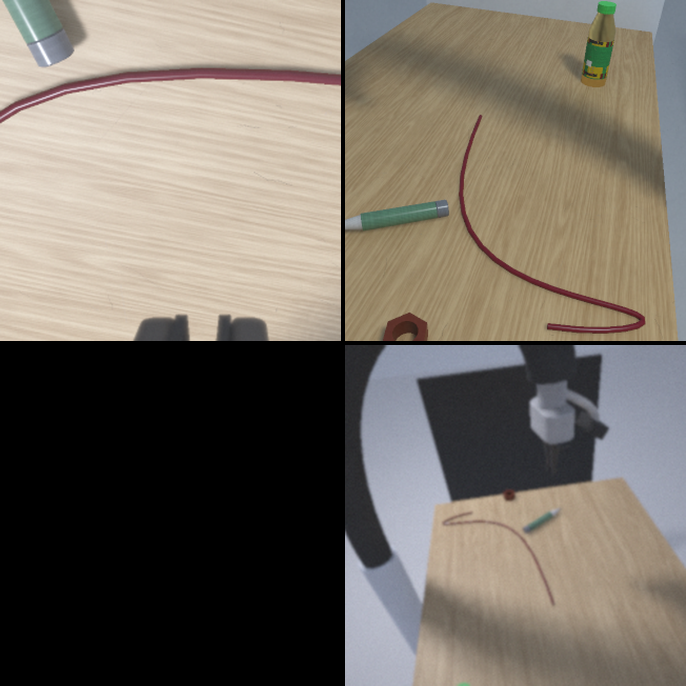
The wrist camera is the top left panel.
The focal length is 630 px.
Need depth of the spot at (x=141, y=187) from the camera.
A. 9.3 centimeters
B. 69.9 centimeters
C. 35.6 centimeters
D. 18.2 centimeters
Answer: C.
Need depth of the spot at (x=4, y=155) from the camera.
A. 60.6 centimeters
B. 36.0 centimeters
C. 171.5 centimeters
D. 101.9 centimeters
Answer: B.
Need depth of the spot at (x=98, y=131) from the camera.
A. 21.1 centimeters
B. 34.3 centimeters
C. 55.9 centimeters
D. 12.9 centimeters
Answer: B.
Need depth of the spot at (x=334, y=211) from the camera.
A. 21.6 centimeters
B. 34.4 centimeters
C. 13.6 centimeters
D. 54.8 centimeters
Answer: B.
